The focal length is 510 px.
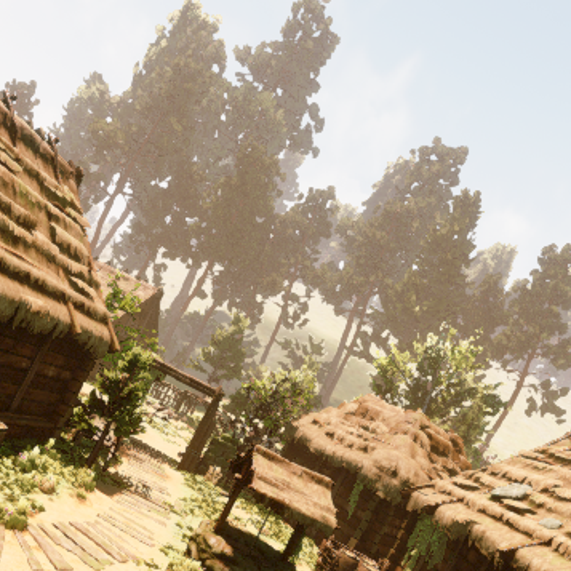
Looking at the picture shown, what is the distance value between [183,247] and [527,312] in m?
42.8

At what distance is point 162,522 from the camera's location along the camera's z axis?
40.3 ft

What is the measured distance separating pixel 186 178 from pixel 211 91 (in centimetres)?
1920

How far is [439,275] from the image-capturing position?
6387 centimetres

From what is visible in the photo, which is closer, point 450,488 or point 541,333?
point 450,488

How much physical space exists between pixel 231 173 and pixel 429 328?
1535 inches

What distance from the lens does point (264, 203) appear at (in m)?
64.8

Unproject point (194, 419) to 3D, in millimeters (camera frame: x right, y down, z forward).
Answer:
(-6355, 9347, 33962)

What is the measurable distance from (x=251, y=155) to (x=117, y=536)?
57.2 meters

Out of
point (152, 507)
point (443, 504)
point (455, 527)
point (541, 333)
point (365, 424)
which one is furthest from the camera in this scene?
point (541, 333)

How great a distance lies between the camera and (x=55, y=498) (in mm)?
10099

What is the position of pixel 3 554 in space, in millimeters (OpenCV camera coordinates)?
(-4425, 4208, 7106)

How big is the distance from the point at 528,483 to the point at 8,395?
14864 mm

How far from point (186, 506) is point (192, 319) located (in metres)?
62.0

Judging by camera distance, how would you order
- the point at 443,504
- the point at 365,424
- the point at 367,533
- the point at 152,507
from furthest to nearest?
the point at 365,424, the point at 367,533, the point at 443,504, the point at 152,507

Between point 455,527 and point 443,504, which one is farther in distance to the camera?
point 443,504

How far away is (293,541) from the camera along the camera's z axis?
11.2 meters

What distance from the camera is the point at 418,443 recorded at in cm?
1938

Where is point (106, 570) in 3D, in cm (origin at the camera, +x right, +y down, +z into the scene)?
(-320, 508, 823)

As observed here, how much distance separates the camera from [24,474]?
9789 millimetres

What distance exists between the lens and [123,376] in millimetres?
19977

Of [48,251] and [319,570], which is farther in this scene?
[319,570]

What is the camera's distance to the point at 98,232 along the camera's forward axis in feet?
207
